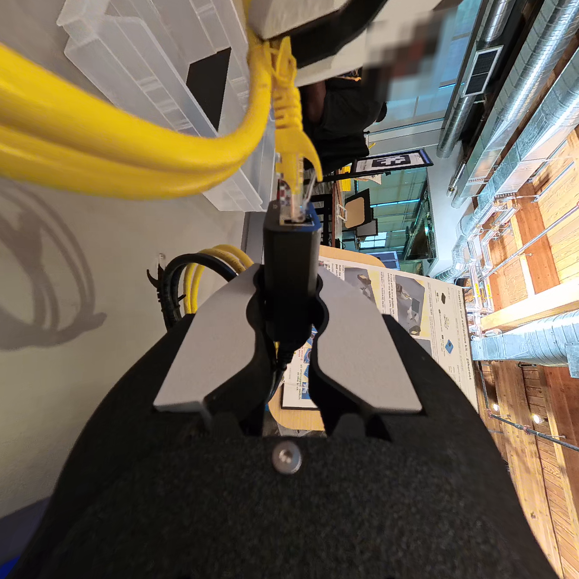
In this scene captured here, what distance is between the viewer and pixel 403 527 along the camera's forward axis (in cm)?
4.1

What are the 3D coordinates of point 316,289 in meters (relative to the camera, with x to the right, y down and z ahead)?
(0.011, 0.000, 0.102)

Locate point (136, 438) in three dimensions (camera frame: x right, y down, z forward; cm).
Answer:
(-3.5, 3.4, 5.5)

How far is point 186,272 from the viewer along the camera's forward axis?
0.654 feet

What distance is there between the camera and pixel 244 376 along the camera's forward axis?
0.069m

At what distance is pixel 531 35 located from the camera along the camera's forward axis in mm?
2616

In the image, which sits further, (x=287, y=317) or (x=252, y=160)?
(x=252, y=160)

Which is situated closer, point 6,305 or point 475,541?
point 475,541

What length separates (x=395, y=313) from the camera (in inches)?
19.70

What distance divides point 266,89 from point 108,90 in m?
0.302

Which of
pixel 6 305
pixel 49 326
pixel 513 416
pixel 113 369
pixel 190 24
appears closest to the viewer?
pixel 6 305

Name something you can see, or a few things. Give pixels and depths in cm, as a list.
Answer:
- switch (289, 266): 9.2 cm

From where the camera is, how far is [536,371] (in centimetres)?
376.9

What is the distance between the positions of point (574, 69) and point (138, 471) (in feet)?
13.144

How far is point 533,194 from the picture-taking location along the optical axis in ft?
11.936

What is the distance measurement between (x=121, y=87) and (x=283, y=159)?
291mm

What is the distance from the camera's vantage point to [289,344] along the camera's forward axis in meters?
0.114

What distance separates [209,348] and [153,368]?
1.6 cm
